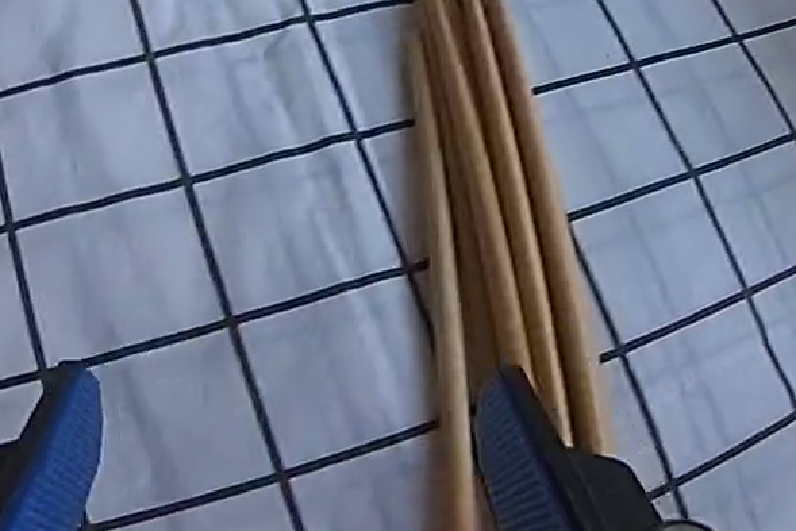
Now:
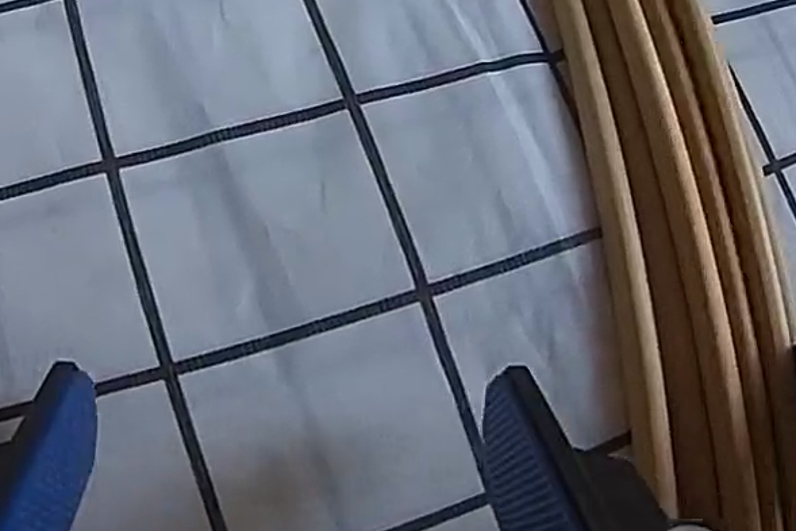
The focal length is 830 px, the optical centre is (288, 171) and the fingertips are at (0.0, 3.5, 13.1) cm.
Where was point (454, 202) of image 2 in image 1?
[309, 403]
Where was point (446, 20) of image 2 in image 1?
[316, 245]
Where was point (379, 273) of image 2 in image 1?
[246, 461]
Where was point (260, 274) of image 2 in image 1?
[154, 460]
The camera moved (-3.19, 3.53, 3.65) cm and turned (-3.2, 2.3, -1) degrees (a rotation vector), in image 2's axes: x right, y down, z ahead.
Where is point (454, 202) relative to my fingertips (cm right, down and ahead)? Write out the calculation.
Match in image 1: (309, 403)
Lens distortion: small
Corrected for the turn = (309, 403) rotated by (3.2, -2.3, 1) degrees = (272, 354)
Shift in x = 272 - 454 = -182 px
Pixels from centre = 272 - 288 = -16 px
Depth = (focal length * move right - pixels from centre * move ahead) / shift = (830 * (-3.19) - (-16) * 3.65) / (-182) = (-2647.7 - (-58.4)) / (-182) = -2589.3 / (-182) = 14.2 cm
Right of the camera = (x - centre x) * depth / focal length = (454 - 288) * 14.2 / 830 = 2.8 cm
Down from the camera = (y - centre y) * depth / focal length = (202 - 171) * 14.2 / 830 = 0.5 cm
Offset = (right, down, depth) - fingertips = (2.8, 0.5, 14.2) - (0.0, 3.5, 13.1) = (2.8, -3.0, 1.1) cm
Is that point where the fingertips would close? no
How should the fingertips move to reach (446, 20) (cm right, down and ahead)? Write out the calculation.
Match in image 1: (316, 245)
Lens distortion: small
Corrected for the turn = (316, 245) rotated by (3.2, -2.3, 1) degrees = (282, 199)
Shift in y = 199 - 20 = 179 px
Pixels from centre = 199 - 171 = 28 px
Depth = (focal length * move down - pixels from centre * move ahead) / shift = (830 * 3.53 - 28 * 3.65) / 179 = (2929.9 - 102.2) / 179 = 2827.7 / 179 = 15.8 cm
Right of the camera = (x - centre x) * depth / focal length = (446 - 288) * 15.8 / 830 = 3.0 cm
Down from the camera = (y - centre y) * depth / focal length = (20 - 171) * 15.8 / 830 = -2.9 cm
Offset = (right, down, depth) - fingertips = (3.0, -2.9, 15.8) - (0.0, 3.5, 13.1) = (3.0, -6.4, 2.7) cm
Is that point where the fingertips would close? no
